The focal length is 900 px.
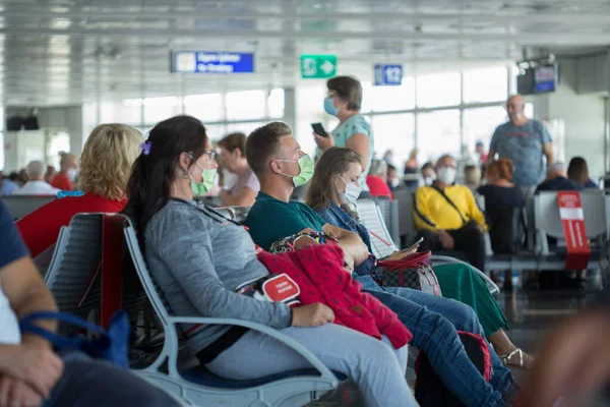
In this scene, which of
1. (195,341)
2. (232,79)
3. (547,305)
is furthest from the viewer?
(232,79)

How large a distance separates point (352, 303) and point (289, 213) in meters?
0.73

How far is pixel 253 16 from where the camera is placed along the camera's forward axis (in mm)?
15586

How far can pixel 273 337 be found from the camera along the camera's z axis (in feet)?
8.82

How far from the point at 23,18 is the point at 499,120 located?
13511 mm

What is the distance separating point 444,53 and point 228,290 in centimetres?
1992

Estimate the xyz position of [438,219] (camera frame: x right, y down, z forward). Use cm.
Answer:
(119, 14, 802)

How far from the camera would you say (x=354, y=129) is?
557 cm

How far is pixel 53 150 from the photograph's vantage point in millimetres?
41719

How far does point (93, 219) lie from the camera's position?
2.86 m

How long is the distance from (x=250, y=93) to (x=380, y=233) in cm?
2770

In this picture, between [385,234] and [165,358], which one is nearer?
[165,358]

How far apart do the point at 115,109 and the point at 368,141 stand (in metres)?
32.3

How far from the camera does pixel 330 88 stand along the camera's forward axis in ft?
18.6

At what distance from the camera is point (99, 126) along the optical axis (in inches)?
137

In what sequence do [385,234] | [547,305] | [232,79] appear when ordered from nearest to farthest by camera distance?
1. [385,234]
2. [547,305]
3. [232,79]

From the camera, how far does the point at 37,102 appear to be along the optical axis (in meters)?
36.5

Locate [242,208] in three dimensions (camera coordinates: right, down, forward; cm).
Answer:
(-29, 2, 422)

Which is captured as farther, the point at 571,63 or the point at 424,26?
the point at 571,63

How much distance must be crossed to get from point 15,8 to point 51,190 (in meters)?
5.39

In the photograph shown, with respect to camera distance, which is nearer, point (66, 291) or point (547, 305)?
point (66, 291)

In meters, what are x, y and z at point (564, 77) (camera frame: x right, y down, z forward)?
(6.41, -3.10, 22.28)

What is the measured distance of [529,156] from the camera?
9.61m
